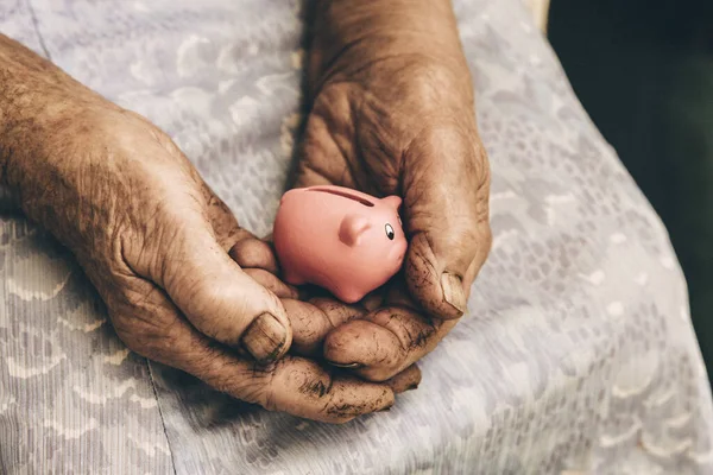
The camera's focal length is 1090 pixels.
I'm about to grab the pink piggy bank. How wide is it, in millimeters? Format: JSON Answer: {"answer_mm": 45}
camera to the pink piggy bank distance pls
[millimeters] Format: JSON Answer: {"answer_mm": 364}
